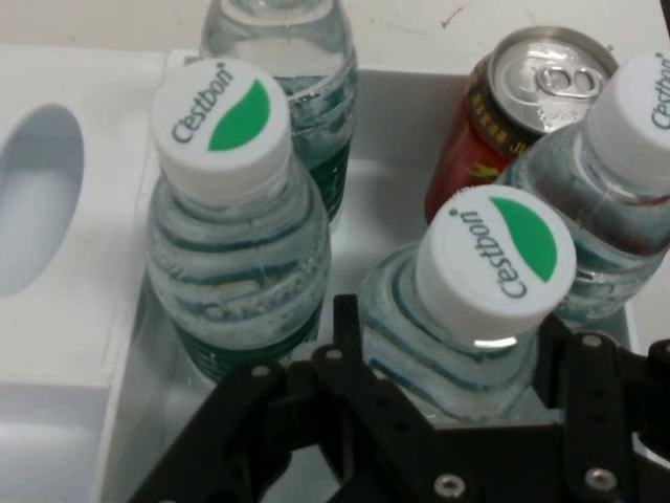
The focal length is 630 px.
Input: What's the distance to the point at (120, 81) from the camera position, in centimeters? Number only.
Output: 28.1
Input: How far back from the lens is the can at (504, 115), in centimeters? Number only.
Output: 24.5
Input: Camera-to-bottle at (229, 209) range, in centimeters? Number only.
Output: 15.6
